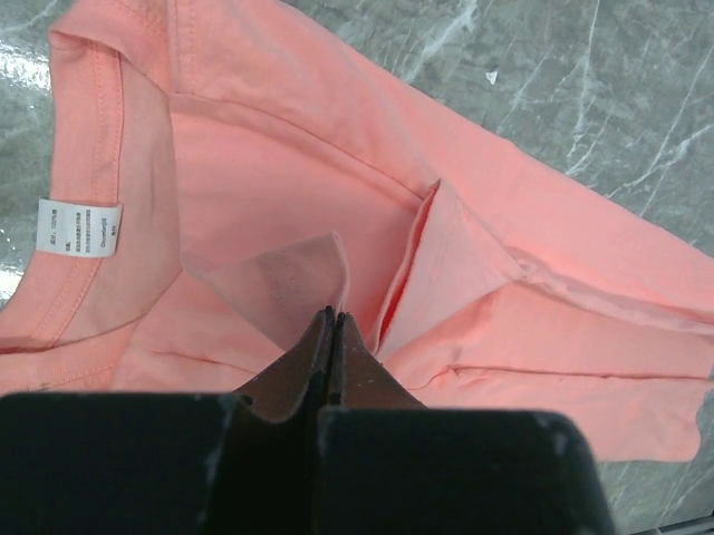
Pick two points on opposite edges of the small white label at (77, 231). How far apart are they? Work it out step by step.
True span ≈ 2.4 cm
Edges: (76, 255), (80, 205)
Span in the image = √((80 - 76)² + (255 - 205)²) = 50 px
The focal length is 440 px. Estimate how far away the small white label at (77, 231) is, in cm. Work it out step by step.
Depth = focal length · true span / span in the image = 440 · 2.4 / 50 = 21.1 cm
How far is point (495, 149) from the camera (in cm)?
30.2
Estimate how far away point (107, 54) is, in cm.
19.8
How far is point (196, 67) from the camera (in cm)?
20.9
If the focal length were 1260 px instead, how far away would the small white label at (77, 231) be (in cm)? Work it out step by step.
Depth = focal length · true span / span in the image = 1260 · 2.4 / 50 = 60.5 cm
